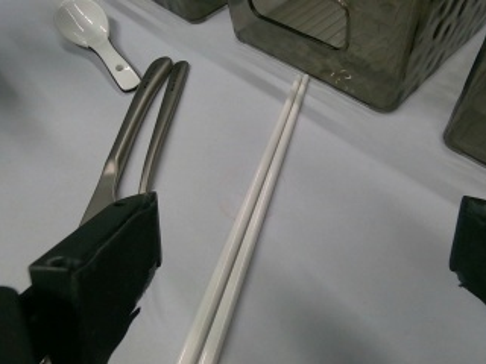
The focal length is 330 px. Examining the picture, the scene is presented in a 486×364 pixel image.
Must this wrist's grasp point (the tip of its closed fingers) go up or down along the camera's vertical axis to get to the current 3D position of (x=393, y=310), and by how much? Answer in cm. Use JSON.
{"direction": "down", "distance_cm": 4.7}

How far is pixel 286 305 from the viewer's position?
14.5 centimetres

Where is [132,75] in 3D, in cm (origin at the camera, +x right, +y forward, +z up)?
(-8.3, 25.8, 8.1)

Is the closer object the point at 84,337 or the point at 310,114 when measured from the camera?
the point at 84,337

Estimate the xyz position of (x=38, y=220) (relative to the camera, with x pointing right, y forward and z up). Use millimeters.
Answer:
(-119, 204, -23)

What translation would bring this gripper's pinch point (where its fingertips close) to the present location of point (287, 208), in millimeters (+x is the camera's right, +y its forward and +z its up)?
(5, 61, -7)

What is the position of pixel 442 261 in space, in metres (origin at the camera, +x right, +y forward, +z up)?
(0.089, 0.139, -0.036)

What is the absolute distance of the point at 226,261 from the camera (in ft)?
0.529

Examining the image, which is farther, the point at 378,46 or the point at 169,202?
the point at 169,202

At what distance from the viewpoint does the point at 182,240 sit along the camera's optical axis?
0.175 metres

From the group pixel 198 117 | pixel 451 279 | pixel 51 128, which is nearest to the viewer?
pixel 451 279

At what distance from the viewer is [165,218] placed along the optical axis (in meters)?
0.185

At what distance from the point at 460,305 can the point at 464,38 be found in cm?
18.0

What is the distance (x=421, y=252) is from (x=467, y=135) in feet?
0.225

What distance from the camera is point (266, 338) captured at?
13.9 cm

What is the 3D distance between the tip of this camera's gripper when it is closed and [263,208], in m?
0.063

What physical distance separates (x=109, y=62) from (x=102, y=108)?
41mm

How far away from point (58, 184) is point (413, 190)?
8.28 inches

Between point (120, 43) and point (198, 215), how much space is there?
0.669ft

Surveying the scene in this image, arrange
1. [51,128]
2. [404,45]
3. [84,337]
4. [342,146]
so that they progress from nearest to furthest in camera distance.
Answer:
1. [84,337]
2. [404,45]
3. [342,146]
4. [51,128]

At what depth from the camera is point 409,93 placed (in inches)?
7.73

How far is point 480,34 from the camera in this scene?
22.3cm

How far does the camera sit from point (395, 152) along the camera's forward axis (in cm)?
17.7

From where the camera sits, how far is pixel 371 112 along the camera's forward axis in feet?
0.647

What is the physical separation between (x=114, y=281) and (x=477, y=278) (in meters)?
0.083

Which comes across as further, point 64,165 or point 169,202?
point 64,165

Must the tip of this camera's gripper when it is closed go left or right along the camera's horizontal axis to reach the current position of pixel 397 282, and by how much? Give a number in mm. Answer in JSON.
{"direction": "right", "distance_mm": 49}
